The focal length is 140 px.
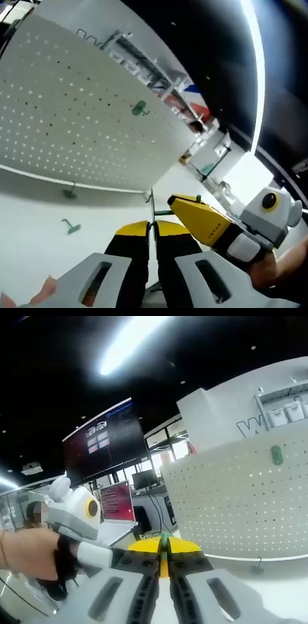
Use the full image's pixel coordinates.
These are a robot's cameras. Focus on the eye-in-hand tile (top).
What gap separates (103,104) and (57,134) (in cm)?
13.1

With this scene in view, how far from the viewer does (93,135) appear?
321mm

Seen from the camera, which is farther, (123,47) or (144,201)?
(123,47)

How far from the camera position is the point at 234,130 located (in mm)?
4505

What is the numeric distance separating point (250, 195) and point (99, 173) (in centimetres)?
565.7

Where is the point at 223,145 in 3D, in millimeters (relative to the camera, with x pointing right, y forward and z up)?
(1180, 2100, 151)

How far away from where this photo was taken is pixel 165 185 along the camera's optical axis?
3.049 ft

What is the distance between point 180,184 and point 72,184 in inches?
37.83

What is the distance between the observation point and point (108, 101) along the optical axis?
286mm

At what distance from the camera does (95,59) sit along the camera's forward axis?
20.5 cm

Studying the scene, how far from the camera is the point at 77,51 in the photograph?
0.568 ft

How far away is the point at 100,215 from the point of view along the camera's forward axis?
1.221 ft

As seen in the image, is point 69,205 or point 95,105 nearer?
point 95,105

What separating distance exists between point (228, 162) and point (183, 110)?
10.185 ft

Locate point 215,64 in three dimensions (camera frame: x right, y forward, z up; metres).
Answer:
(1.356, 2.275, 1.945)

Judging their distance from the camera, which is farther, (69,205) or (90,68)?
(69,205)

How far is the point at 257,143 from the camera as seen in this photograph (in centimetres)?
397.7
